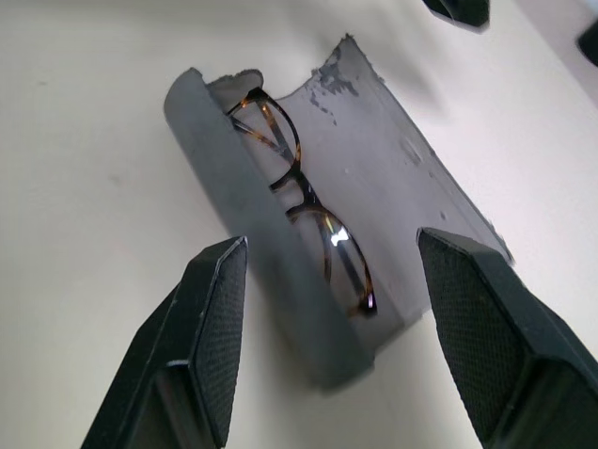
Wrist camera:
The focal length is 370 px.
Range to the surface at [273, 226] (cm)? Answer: 15.2 centimeters
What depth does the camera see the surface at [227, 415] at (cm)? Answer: 7.4 centimeters
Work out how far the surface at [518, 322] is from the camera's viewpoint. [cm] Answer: 6.1 centimeters
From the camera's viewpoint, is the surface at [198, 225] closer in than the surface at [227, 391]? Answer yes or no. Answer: no
